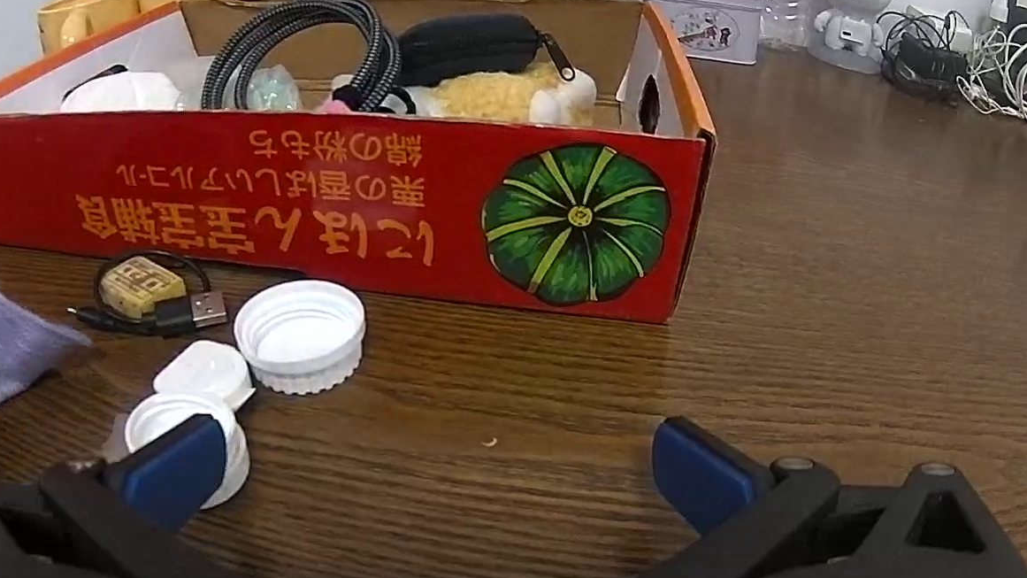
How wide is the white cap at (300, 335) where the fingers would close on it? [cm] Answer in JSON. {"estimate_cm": 4.1}
